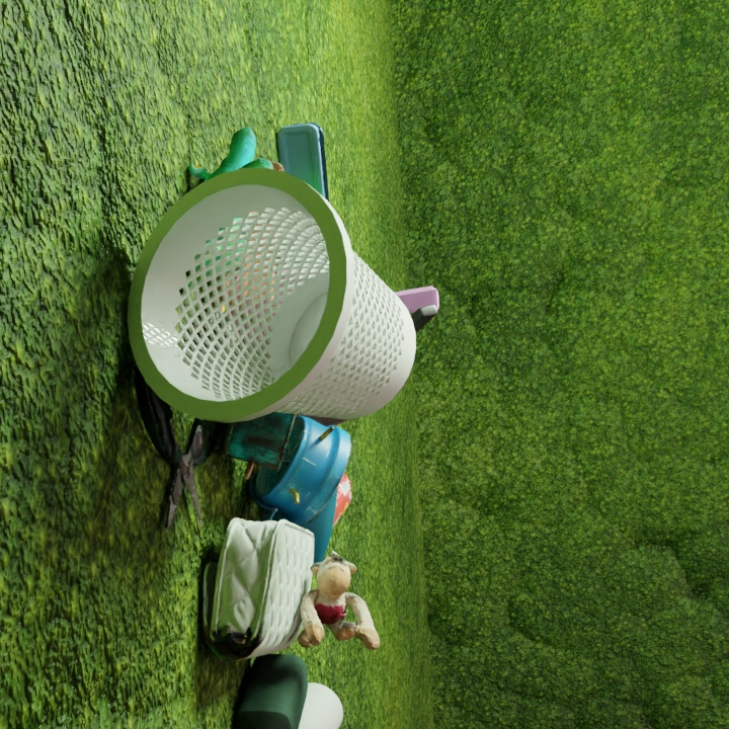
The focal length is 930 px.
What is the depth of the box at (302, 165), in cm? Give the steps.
Endpoints: (316, 124), (324, 198)
Actual size: about 10.4 cm
Apparent size = sqrt((324 - 316)^2 + (198 - 124)^2) = 74 px
Depth = focal length * actual size / apparent size = 930 * 10.4 / 74 = 130.7 cm
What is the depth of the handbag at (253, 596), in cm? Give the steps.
Endpoints: (254, 520), (254, 658)
Actual size: about 14.2 cm
Apparent size = 658 - 520 = 138 px
Depth = focal length * actual size / apparent size = 930 * 14.2 / 138 = 95.7 cm
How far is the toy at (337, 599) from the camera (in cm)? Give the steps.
Endpoints: (336, 552), (336, 639)
Actual size: about 9.3 cm
Apparent size = 639 - 552 = 87 px
Depth = focal length * actual size / apparent size = 930 * 9.3 / 87 = 99.4 cm
